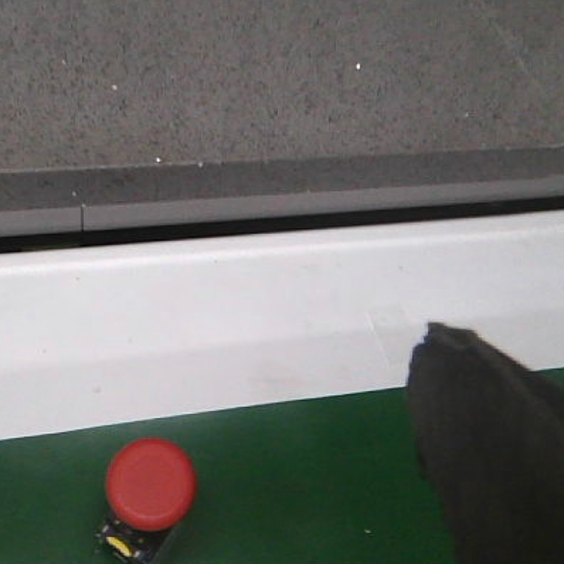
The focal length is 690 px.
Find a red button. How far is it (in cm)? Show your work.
Pixel: (152, 481)
Edges: (150, 438), (150, 530)
Size in the image = 530 - 438 = 92 px
Real size ≈ 3.8 cm
Distance from the camera = focal length * real size / size in the image = 690 * 3.8 / 92 = 28.5 cm
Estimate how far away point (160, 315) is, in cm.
50.9
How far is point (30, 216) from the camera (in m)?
0.512
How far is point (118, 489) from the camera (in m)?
0.295
